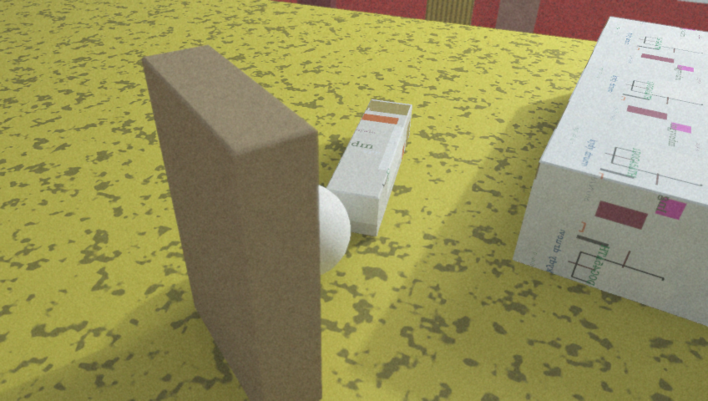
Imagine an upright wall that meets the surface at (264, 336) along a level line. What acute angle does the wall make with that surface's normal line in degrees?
approximately 90°
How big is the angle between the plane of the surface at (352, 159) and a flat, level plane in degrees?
approximately 0°
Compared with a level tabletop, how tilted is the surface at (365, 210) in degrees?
approximately 90°
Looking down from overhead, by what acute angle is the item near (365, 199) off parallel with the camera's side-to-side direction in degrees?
approximately 76°
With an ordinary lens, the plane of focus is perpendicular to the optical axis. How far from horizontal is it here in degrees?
approximately 54°
